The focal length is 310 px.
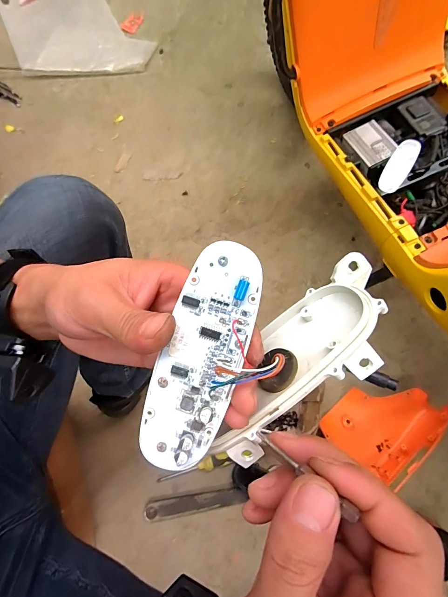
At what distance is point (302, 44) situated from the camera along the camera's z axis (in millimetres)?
548

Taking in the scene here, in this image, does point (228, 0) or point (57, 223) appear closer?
point (57, 223)

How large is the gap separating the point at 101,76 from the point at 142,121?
238mm

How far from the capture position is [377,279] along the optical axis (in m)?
0.663

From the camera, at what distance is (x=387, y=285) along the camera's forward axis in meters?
0.760

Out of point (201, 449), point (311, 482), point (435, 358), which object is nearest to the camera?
point (311, 482)

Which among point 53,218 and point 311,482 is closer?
point 311,482

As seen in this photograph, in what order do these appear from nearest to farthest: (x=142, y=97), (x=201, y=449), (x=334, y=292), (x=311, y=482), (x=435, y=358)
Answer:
(x=311, y=482)
(x=201, y=449)
(x=334, y=292)
(x=435, y=358)
(x=142, y=97)

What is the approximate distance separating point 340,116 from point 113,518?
0.925 metres

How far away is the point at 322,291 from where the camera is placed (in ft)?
0.598

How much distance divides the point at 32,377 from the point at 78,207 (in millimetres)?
163

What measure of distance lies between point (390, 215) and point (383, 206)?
0.021 meters

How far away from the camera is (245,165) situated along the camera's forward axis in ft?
3.017

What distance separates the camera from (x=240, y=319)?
15.5 cm

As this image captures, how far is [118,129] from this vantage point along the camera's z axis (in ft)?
3.154

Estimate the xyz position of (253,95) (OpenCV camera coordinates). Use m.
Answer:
(0.097, -0.664, 1.002)

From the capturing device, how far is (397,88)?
60.4 centimetres

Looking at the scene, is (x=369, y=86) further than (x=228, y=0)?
No

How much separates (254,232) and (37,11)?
122.8cm

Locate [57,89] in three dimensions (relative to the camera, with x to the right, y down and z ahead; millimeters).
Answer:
(-557, -703, 1030)

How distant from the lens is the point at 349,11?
1.710 ft

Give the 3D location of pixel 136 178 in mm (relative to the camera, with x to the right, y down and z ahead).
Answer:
(-256, -351, 898)

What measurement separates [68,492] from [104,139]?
3.080 ft
